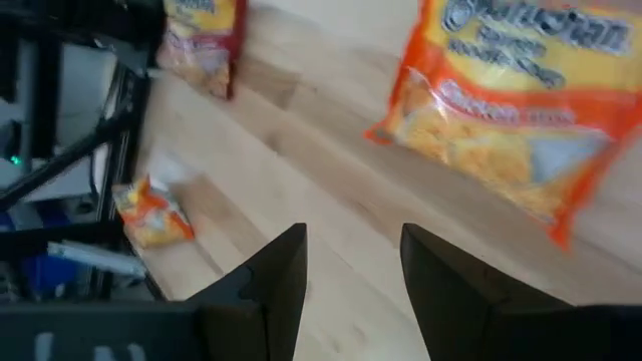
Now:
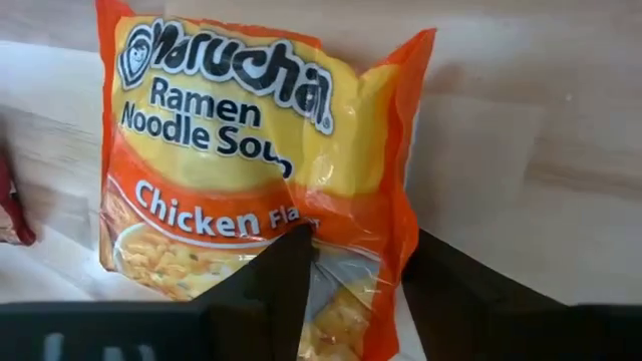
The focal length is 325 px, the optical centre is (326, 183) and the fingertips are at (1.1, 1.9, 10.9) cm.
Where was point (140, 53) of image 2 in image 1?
[464, 11]
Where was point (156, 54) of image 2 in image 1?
[482, 12]
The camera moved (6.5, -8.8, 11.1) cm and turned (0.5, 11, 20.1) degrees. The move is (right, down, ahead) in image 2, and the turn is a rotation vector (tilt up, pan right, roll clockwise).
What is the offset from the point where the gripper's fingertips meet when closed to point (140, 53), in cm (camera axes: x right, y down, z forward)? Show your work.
In image 1: (464, 11)
Lens distortion: small
With the camera's turn undone = (464, 11) rotated by (-0.5, -11, -20.1) degrees = (334, -3)
Parallax in x = 334 - 140 = 194 px
Pixels from centre = 334 - 326 = 8 px
Depth = (focal length · move right - pixels from centre · move ahead) / parallax = (325 · 6.5 - 8 · 11.1) / 194 = (2112.5 - 88.8) / 194 = 2023.7 / 194 = 10.4 cm
Right of the camera = (x - centre x) · depth / focal length = (140 - 326) · 10.4 / 325 = -6.0 cm
Down from the camera = (y - centre y) · depth / focal length = (53 - 183) · 10.4 / 325 = -4.2 cm
Offset = (right, down, depth) - fingertips = (-6.0, -4.2, 10.4) - (1.1, 1.9, 10.9) = (-7.1, -6.1, -0.5) cm
Between the fingers? no
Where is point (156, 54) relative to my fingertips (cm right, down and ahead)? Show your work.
In image 1: (482, 12)
Lens distortion: small
With the camera's turn undone = (482, 12) rotated by (-0.5, -11, -20.1) degrees = (350, -6)
Parallax in x = 350 - 156 = 194 px
Pixels from centre = 350 - 326 = 24 px
Depth = (focal length · move right - pixels from centre · move ahead) / parallax = (325 · 6.5 - 24 · 11.1) / 194 = (2112.5 - 266.4) / 194 = 1846.1 / 194 = 9.5 cm
Right of the camera = (x - centre x) · depth / focal length = (156 - 326) · 9.5 / 325 = -5.0 cm
Down from the camera = (y - centre y) · depth / focal length = (54 - 183) · 9.5 / 325 = -3.8 cm
Offset = (right, down, depth) - fingertips = (-5.0, -3.8, 9.5) - (1.1, 1.9, 10.9) = (-6.1, -5.7, -1.4) cm
Between the fingers? no
